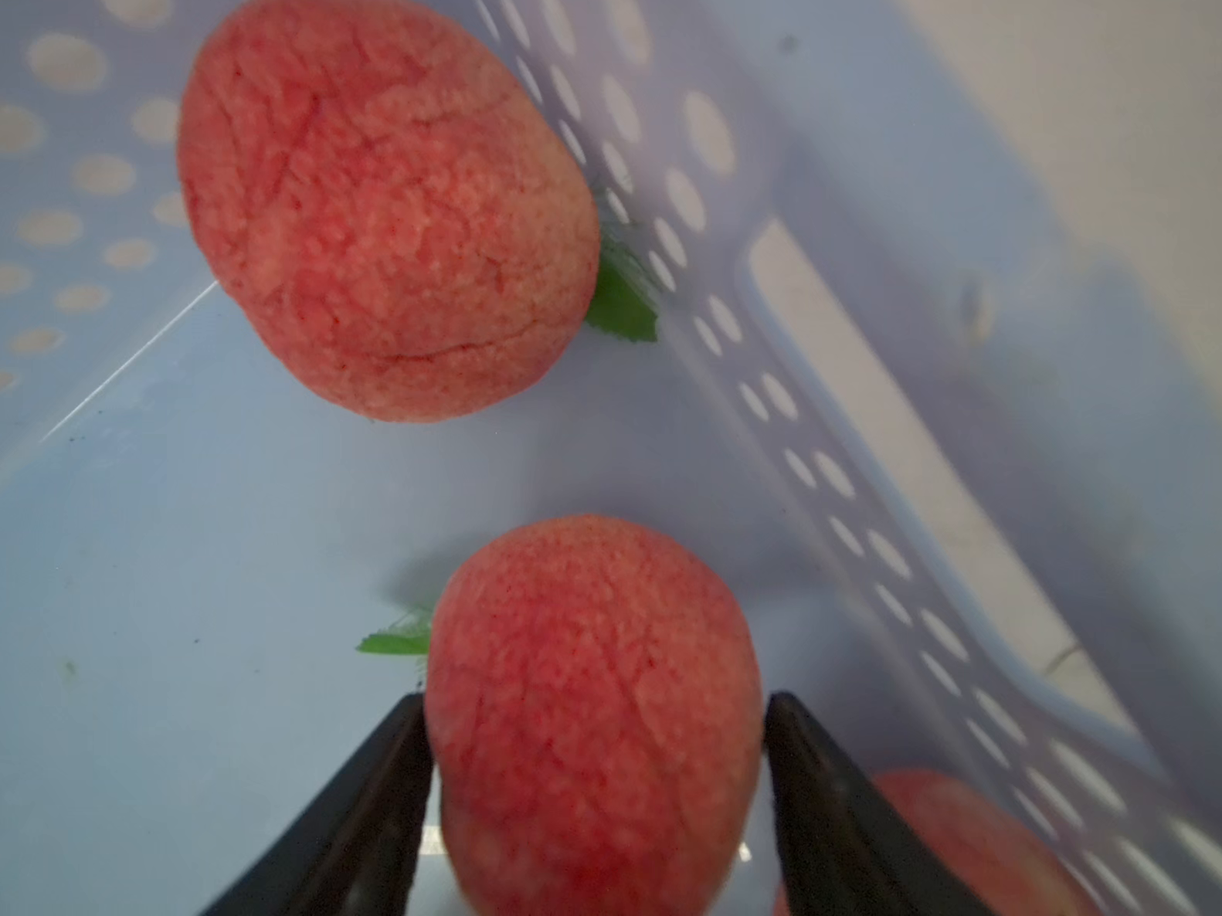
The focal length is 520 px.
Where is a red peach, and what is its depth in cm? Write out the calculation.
Location: (584, 613)
Edge pixels: (426, 715), (762, 715)
Span in pixels = 762 - 426 = 336 px
Real span: about 5.4 cm
Distance = focal length * real span / span in pixels = 520 * 5.4 / 336 = 8.4 cm
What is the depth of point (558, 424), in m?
0.121
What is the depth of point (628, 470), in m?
0.120
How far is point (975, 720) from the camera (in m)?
0.096
